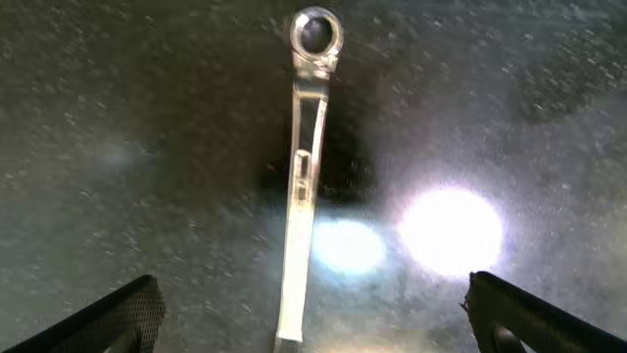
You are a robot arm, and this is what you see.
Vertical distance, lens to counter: 15.6 cm
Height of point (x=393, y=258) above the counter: 0.0 cm
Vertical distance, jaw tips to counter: 6.7 cm
